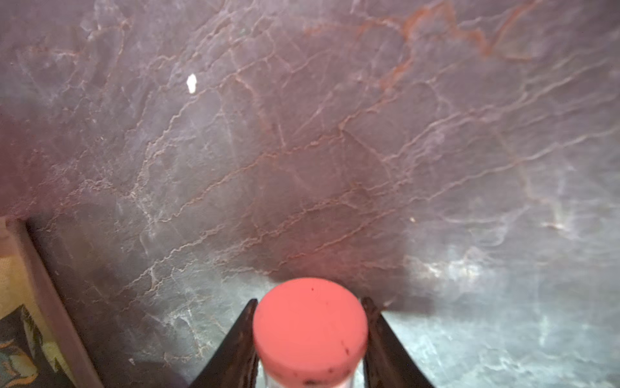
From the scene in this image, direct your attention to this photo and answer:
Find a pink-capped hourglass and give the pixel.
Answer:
(310, 330)

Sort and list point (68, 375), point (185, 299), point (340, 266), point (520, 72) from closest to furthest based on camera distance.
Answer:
1. point (520, 72)
2. point (340, 266)
3. point (185, 299)
4. point (68, 375)

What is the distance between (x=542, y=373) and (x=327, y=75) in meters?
0.141

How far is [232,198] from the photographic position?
0.108 m

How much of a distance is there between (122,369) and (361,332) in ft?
0.629

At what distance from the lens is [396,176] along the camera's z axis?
0.087 metres

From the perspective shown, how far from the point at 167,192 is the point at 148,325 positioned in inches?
3.53

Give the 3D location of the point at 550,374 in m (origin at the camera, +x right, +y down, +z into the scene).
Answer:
(0.098, 0.069, 0.087)

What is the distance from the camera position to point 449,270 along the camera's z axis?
8.9 centimetres

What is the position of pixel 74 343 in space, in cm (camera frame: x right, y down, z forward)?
(-16.9, 10.4, 15.8)

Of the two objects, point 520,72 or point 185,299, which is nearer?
point 520,72

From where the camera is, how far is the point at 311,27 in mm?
84

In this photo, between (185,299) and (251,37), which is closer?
(251,37)

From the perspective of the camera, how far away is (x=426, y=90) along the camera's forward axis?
7.8 centimetres

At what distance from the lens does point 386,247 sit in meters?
0.093

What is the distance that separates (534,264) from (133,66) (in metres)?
0.191

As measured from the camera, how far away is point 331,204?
0.096 m

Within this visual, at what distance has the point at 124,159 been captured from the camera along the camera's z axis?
12.0cm
